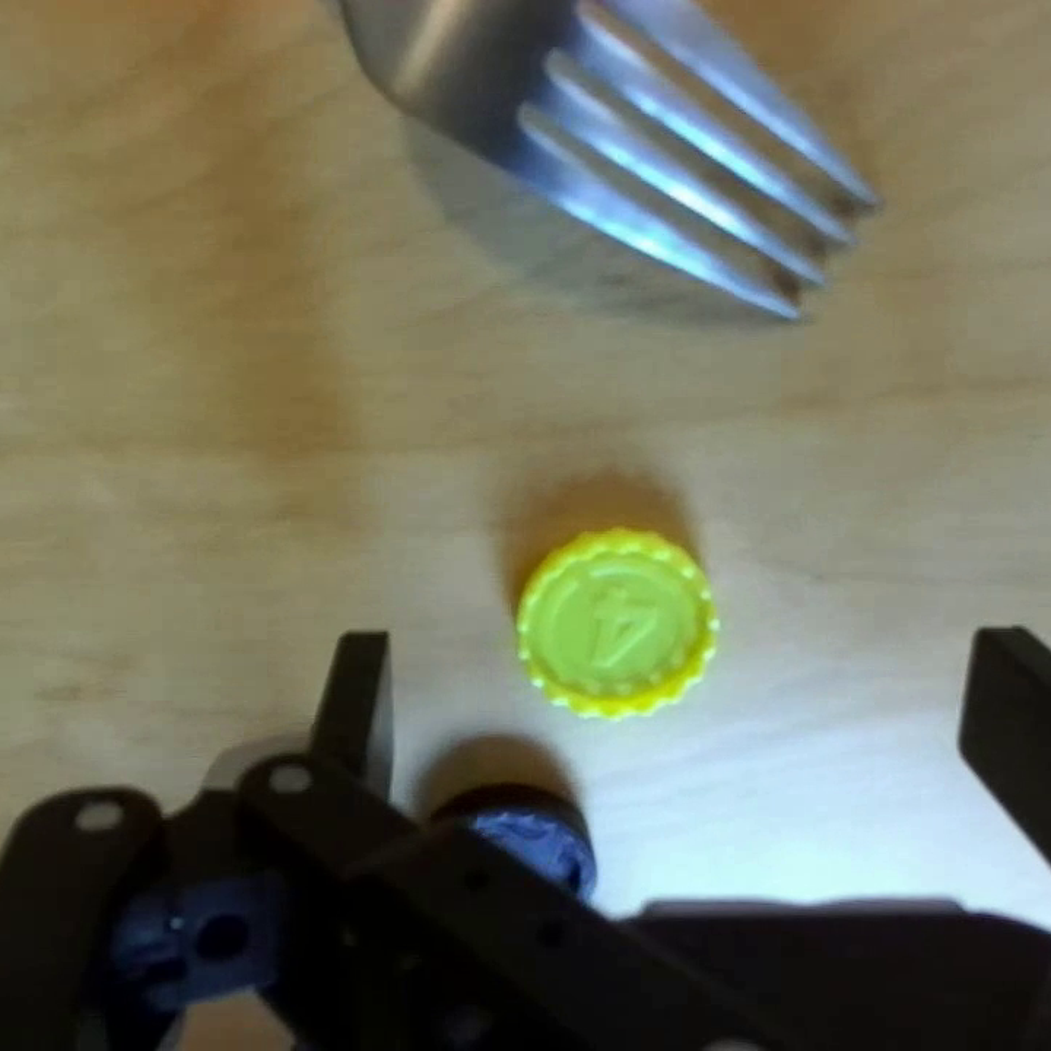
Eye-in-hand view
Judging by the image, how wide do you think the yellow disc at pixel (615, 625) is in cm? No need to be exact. 3
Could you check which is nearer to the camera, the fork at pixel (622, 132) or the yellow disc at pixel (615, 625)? fork
